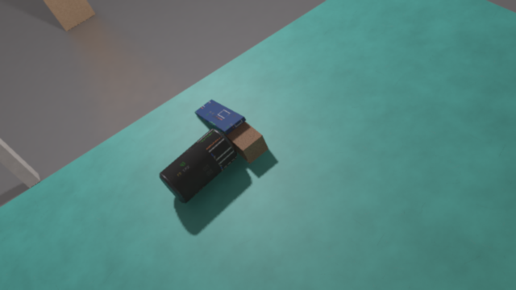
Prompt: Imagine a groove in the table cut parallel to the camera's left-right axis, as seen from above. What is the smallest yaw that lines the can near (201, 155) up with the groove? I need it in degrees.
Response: 41 degrees.

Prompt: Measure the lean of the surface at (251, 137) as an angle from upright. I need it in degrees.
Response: 89 degrees.

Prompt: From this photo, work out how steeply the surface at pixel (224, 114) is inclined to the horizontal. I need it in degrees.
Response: 17 degrees.

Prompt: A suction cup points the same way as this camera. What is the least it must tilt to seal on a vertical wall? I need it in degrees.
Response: 45 degrees.

